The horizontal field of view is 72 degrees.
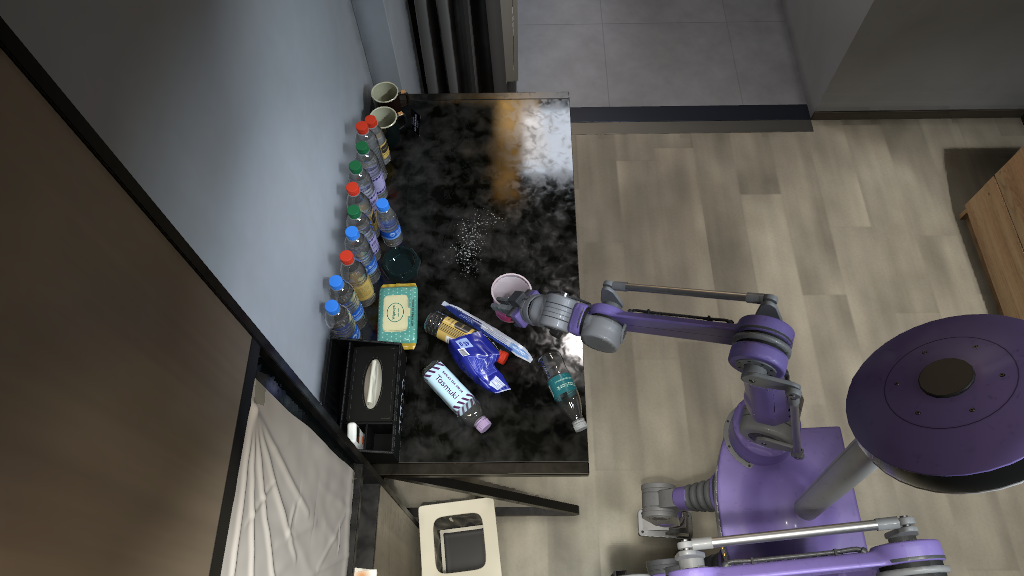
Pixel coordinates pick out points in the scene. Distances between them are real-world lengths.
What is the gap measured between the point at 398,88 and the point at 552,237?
787 millimetres

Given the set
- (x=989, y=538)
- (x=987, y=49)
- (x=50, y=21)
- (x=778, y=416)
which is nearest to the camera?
(x=50, y=21)

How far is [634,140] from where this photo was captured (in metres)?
3.07

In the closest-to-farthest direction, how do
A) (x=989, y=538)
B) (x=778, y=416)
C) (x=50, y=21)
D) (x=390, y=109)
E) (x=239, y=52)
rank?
(x=50, y=21)
(x=239, y=52)
(x=778, y=416)
(x=390, y=109)
(x=989, y=538)

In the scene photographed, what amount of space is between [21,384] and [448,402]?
49.93 inches

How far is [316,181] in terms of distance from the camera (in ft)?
5.40

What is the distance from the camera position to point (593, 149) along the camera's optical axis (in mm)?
3050

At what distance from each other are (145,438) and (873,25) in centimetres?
286.8

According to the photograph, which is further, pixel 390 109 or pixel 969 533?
pixel 969 533

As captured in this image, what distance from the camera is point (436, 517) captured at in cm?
209.1

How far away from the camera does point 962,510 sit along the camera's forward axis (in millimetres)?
2336

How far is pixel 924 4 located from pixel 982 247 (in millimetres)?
937

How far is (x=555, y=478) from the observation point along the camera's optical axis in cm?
240.4

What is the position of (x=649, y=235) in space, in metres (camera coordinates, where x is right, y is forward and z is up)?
(0.558, 2.845, 0.213)

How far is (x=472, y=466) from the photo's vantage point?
168.1cm

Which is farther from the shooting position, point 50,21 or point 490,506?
point 490,506

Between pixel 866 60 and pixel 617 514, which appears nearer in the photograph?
pixel 617 514

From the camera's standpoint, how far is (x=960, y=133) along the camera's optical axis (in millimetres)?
3059

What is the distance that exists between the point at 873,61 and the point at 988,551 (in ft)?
6.05

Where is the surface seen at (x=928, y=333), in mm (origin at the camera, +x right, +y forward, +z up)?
(532, 895, -58)

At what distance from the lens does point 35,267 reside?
478 millimetres

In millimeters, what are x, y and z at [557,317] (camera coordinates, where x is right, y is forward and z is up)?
(92, 1422, -60)

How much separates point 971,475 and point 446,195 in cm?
153.8
